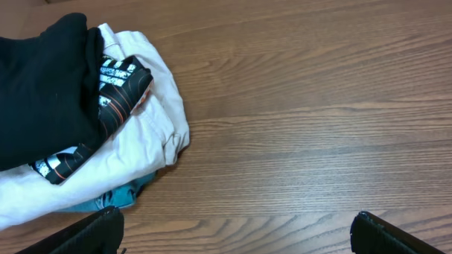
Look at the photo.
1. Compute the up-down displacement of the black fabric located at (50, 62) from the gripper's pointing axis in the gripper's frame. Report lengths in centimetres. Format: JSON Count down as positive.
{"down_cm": -2.1}
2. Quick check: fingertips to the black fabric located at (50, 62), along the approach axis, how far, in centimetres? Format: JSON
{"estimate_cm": 23.7}
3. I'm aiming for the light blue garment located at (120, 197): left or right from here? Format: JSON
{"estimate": "left"}
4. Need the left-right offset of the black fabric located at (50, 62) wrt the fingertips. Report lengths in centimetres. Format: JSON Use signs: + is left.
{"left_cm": 23.6}
